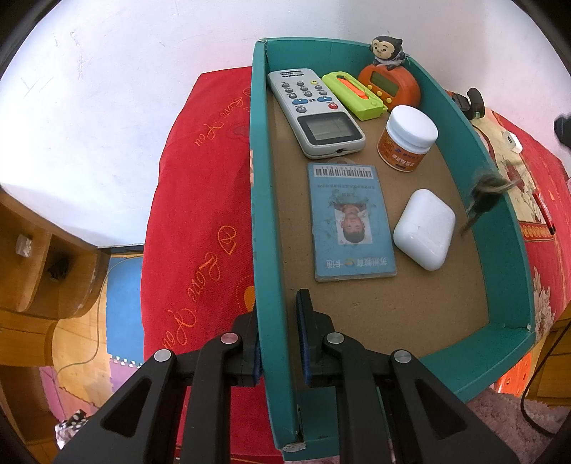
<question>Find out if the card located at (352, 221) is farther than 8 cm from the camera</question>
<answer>Yes</answer>
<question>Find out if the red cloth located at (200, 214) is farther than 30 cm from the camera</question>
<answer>No</answer>
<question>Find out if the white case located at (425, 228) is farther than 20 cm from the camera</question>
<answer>No</answer>
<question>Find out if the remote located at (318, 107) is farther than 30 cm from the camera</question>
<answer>No</answer>
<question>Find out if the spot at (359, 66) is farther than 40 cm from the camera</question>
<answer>No</answer>
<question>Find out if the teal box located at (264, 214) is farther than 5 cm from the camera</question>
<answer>Yes</answer>
